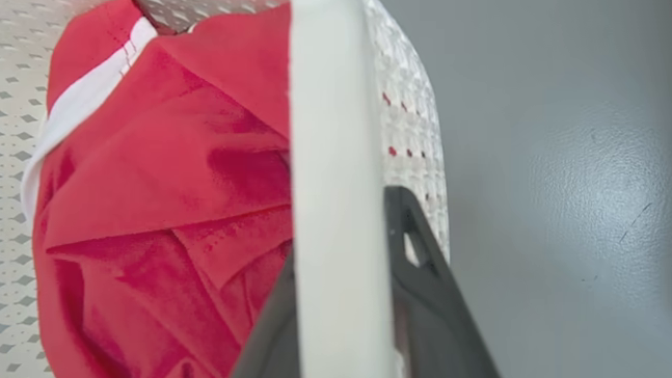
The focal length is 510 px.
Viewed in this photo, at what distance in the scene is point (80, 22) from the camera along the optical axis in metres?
0.195

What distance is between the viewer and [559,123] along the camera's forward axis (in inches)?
8.08

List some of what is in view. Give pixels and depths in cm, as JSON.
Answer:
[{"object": "garment", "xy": [158, 247], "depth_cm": 17.0}]

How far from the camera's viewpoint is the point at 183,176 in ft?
0.531

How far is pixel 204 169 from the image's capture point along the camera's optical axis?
16.1cm

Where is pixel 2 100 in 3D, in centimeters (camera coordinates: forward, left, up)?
(22.0, 14.5, 3.9)

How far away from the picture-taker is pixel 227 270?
0.529ft

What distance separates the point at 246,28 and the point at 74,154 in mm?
83

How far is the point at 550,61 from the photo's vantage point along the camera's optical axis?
20.7 centimetres

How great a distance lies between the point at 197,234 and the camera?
16.5cm

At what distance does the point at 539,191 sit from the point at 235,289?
13.1 cm

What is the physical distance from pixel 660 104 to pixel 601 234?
5.6 cm

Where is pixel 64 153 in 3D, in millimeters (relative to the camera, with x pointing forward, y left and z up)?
(194, 103, 14)

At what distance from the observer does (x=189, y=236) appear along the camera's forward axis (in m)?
0.165

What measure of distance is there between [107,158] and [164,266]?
0.041 m
